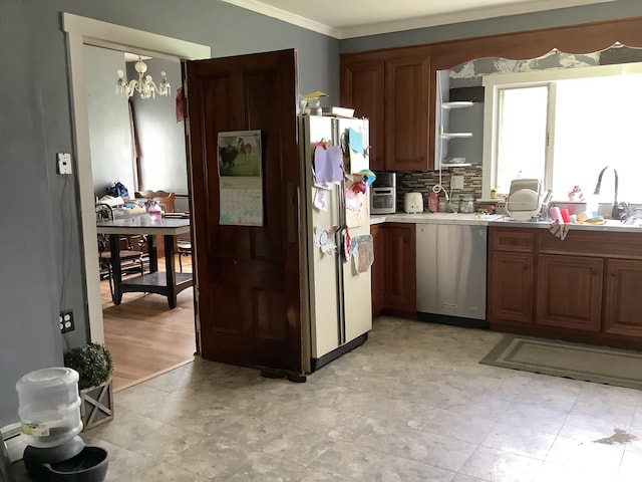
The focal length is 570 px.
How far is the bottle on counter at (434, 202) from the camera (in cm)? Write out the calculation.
Edges: (433, 192), (433, 212)
Real span ≈ 18.2 cm
Span in pixels = 212 - 192 = 20 px
Depth = focal length × real span / span in pixels = 570 × 18.2 / 20 = 518.7 cm
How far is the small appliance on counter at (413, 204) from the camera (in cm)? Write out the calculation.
Edges: (413, 191), (413, 213)
Real span ≈ 19.4 cm
Span in pixels = 213 - 191 = 22 px
Depth = focal length × real span / span in pixels = 570 × 19.4 / 22 = 502.6 cm
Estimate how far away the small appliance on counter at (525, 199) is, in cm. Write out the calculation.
Edges: (523, 178), (523, 220)
Real span ≈ 32.0 cm
Span in pixels = 220 - 178 = 42 px
Depth = focal length × real span / span in pixels = 570 × 32.0 / 42 = 434.3 cm
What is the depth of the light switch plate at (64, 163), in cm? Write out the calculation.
Edges: (64, 152), (64, 175)
Real span ≈ 11.5 cm
Span in pixels = 175 - 152 = 23 px
Depth = focal length × real span / span in pixels = 570 × 11.5 / 23 = 285.0 cm
